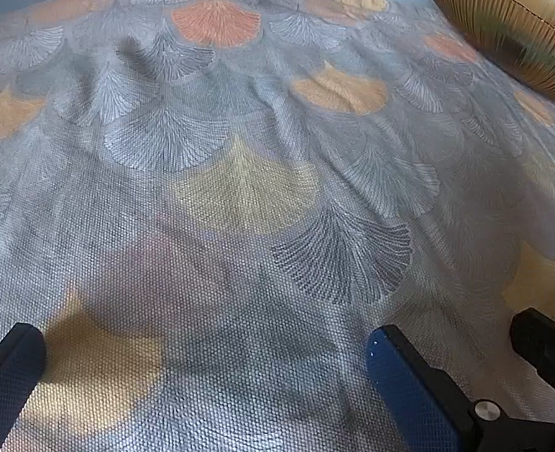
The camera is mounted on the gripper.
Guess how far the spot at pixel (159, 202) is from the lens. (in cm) 14.1 cm
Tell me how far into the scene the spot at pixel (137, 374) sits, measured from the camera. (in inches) 4.1 in
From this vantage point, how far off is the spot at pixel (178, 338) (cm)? 11.3 cm
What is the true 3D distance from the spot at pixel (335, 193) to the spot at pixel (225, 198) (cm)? 4.6 cm
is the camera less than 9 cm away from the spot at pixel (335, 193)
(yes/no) no
